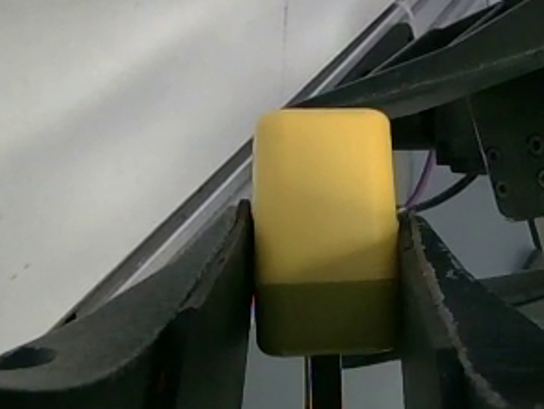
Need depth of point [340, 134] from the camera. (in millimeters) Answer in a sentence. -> The depth of point [340, 134] is 133 millimetres.
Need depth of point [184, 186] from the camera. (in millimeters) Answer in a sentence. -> The depth of point [184, 186] is 437 millimetres.
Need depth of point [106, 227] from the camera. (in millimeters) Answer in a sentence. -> The depth of point [106, 227] is 394 millimetres.
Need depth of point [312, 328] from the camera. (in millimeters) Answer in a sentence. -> The depth of point [312, 328] is 132 millimetres.
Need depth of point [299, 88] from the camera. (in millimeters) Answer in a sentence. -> The depth of point [299, 88] is 519 millimetres.
